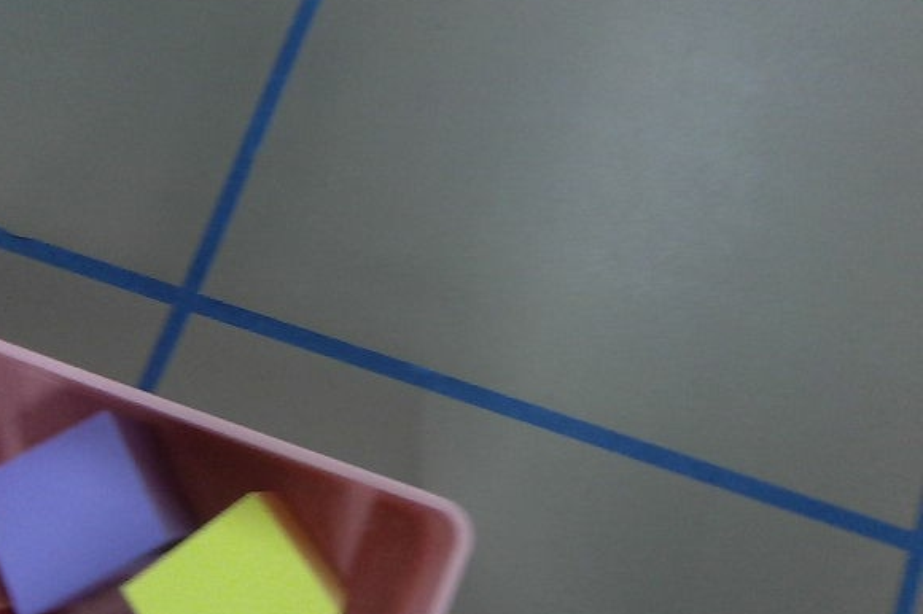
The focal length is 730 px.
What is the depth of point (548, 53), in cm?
40.7
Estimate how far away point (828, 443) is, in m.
0.372
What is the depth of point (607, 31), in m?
0.410
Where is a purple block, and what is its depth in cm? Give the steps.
Location: (72, 514)
Endpoints: (41, 444), (109, 579)
Size in the image = sqrt((109 - 41)^2 + (579 - 444)^2) = 151 px
Actual size: about 6.2 cm
Distance = focal length * actual size / size in the image = 730 * 6.2 / 151 = 30.0 cm
